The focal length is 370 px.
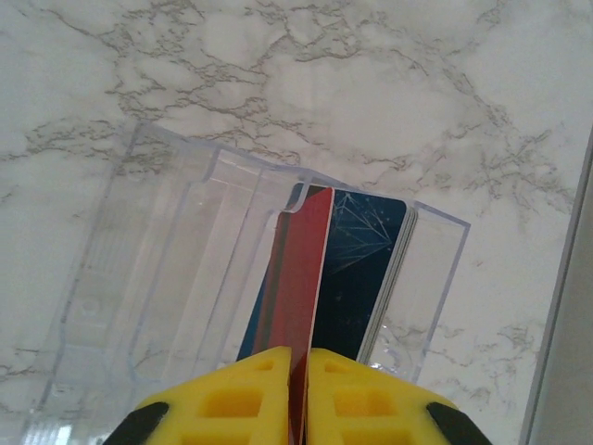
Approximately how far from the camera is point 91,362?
0.16 m

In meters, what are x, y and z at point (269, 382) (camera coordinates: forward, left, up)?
(0.071, 0.005, -0.031)

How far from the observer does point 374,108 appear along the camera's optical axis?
20.7cm

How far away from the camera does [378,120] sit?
8.26 inches

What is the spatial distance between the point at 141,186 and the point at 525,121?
0.871ft

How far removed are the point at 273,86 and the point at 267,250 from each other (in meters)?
0.08

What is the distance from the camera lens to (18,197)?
0.14m

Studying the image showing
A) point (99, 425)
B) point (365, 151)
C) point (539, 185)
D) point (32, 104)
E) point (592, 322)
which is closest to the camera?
point (32, 104)

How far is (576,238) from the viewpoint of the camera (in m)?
0.34

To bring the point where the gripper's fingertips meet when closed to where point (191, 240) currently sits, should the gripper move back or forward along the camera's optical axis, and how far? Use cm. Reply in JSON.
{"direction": "forward", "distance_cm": 8.1}

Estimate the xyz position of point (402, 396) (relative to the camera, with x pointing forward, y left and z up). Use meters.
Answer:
(0.066, -0.019, -0.031)

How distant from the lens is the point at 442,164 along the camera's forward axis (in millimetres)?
236

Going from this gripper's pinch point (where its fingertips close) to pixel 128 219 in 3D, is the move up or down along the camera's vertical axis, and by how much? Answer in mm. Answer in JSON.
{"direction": "up", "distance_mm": 39}

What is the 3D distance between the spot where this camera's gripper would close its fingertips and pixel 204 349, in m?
0.11

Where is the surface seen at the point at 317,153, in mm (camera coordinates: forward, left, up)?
(196, -11, 39)

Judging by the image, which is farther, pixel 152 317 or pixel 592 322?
pixel 592 322

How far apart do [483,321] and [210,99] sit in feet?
0.82

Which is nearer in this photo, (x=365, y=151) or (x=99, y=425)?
(x=99, y=425)

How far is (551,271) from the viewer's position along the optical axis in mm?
307

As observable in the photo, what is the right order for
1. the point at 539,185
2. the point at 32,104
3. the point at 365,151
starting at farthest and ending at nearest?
the point at 539,185, the point at 365,151, the point at 32,104

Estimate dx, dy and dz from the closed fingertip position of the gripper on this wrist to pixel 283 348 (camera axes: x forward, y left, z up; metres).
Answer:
(-0.004, 0.004, 0.006)

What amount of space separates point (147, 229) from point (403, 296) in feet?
0.53

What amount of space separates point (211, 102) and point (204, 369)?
5.21 inches

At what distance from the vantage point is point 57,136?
0.14 meters

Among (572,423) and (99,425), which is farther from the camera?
(572,423)

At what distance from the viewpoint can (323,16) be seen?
0.19 meters

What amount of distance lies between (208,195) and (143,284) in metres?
0.05
